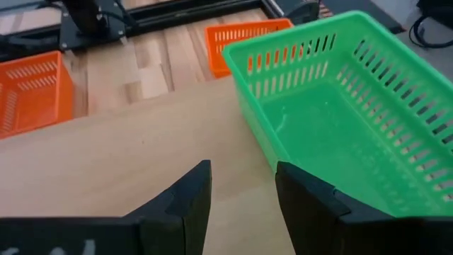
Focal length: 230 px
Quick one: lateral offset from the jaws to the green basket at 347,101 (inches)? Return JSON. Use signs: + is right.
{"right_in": 3.8}
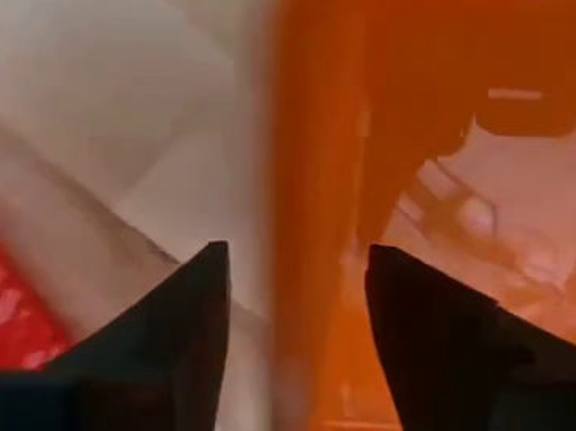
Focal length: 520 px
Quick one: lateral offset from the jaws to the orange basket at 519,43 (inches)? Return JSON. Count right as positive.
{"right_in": 1.4}
